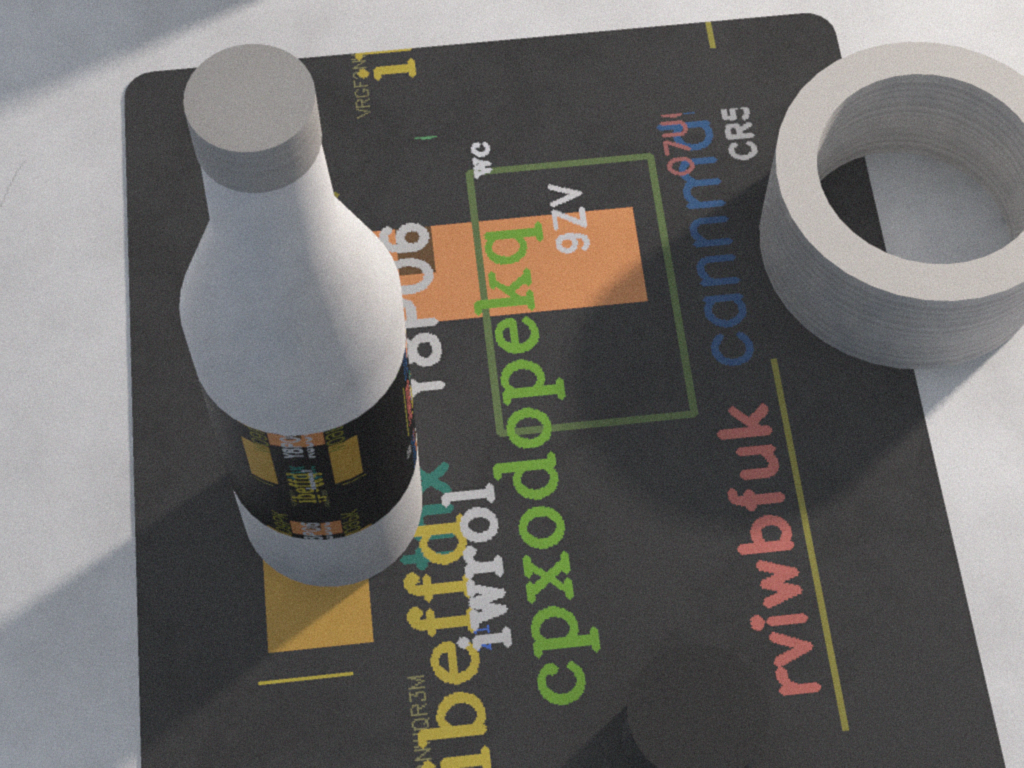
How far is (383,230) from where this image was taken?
697 millimetres

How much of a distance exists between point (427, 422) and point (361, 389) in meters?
0.140

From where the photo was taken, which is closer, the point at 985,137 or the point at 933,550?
the point at 933,550

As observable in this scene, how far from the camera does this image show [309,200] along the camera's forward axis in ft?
1.523

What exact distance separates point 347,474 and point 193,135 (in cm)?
14.7

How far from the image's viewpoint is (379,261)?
515 millimetres

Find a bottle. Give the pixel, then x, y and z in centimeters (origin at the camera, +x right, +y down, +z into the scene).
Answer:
[296,331], at (-5.5, -1.3, 49.7)

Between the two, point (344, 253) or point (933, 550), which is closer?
point (344, 253)

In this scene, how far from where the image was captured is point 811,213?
0.644 m

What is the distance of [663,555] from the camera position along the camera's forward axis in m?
0.640

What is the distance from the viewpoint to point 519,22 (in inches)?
29.12

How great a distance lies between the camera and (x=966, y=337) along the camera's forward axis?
654 millimetres

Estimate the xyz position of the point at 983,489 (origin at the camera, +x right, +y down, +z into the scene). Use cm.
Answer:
(15.8, 3.5, 65.2)

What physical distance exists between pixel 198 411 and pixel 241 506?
6.5 centimetres

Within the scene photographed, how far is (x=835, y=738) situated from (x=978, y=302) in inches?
5.83

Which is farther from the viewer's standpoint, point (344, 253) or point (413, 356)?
point (413, 356)

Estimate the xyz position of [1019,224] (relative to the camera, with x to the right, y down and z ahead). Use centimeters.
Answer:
(17.8, -5.6, 68.2)

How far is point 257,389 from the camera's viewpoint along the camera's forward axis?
0.511m
